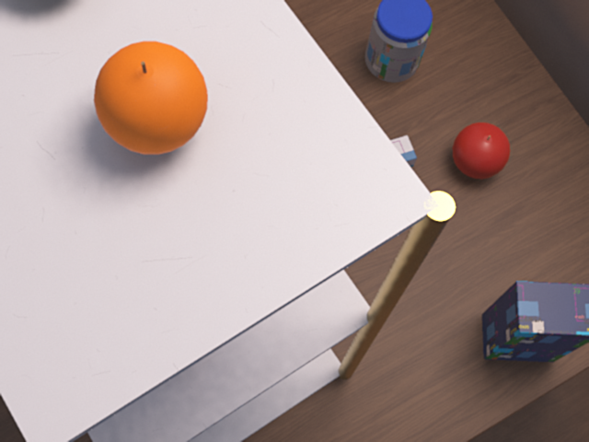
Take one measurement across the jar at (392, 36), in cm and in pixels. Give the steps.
Physical span ≈ 8.3 cm
Edges: (370, 31), (425, 45)
Apparent span = √((425 - 370)² + (45 - 31)²) = 57 px
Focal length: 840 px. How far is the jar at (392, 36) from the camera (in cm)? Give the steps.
Depth = focal length · physical span / apparent span = 840 · 8.3 / 57 = 122.3 cm
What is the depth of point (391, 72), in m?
1.277
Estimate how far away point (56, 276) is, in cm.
53.2
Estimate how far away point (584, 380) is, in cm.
206.0
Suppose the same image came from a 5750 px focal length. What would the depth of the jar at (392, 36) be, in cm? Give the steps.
Depth = focal length · physical span / apparent span = 5750 · 8.3 / 57 = 837.3 cm
